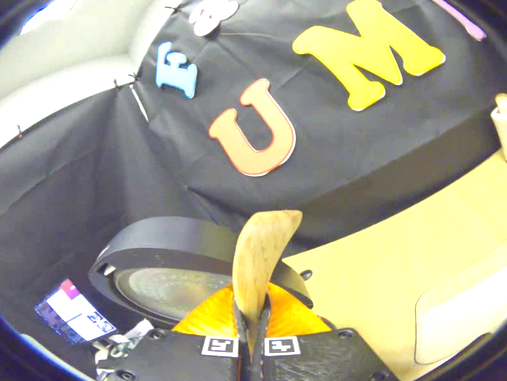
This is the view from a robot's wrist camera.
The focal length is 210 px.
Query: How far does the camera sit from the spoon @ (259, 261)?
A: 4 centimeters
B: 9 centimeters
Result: B: 9 centimeters
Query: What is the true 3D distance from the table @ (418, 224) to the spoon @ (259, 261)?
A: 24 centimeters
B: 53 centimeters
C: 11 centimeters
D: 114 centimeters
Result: B: 53 centimeters
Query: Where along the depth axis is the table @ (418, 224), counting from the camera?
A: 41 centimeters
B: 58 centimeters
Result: A: 41 centimeters
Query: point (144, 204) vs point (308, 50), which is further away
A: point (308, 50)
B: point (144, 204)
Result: B: point (144, 204)
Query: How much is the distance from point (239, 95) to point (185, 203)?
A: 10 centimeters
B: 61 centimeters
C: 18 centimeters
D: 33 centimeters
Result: B: 61 centimeters
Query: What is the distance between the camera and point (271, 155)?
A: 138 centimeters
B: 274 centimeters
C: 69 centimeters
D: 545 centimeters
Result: C: 69 centimeters
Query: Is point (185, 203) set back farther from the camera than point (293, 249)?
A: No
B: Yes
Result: B: Yes
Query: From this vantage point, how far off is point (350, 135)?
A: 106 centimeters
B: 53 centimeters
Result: B: 53 centimeters
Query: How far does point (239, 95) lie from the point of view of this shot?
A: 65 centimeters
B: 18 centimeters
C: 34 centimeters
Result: A: 65 centimeters
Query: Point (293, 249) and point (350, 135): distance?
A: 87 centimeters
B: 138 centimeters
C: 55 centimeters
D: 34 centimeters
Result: C: 55 centimeters
